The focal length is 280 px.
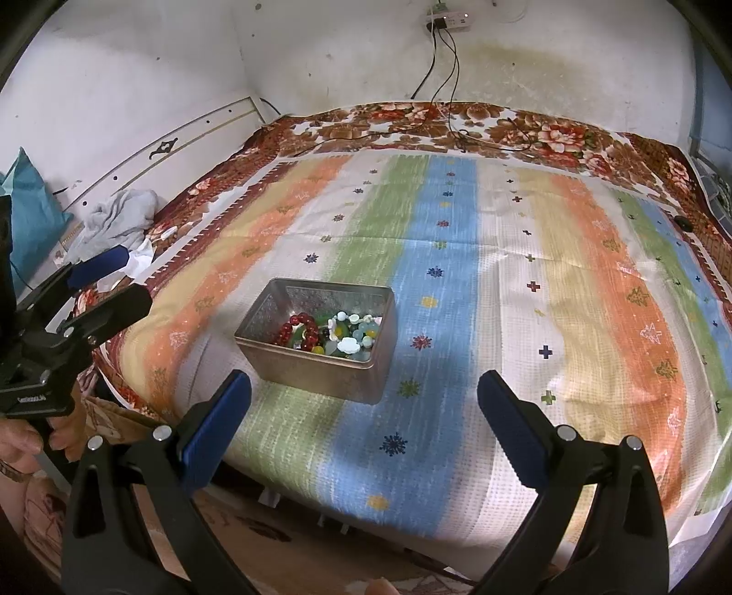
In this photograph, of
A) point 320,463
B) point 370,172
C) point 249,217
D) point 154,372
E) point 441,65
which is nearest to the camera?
point 320,463

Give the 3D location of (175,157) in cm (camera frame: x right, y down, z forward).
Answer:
(-74.4, -54.4, 81.1)

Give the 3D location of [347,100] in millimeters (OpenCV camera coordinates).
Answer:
(-87, -884, 1044)

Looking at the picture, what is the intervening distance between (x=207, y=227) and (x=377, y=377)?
1.900 feet

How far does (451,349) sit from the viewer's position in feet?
0.934

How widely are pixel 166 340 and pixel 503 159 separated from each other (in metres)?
0.867

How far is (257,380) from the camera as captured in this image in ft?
0.957

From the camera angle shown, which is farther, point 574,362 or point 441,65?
point 441,65

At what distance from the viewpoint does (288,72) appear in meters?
0.985

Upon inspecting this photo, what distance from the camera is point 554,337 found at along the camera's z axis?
0.266m

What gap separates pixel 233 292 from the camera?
1.299 ft

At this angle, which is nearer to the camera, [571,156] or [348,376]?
[348,376]

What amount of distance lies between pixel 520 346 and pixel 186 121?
52.05 inches

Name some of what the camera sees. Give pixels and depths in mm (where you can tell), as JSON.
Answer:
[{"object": "rectangular silver metal tin", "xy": [320, 354]}, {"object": "striped multicolour bedspread", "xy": [572, 283], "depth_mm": 323}]

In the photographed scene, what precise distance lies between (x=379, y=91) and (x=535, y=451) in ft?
4.249

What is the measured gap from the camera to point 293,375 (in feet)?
0.850

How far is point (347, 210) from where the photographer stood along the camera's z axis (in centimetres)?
52.5

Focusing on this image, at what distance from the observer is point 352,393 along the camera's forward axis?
0.250 metres
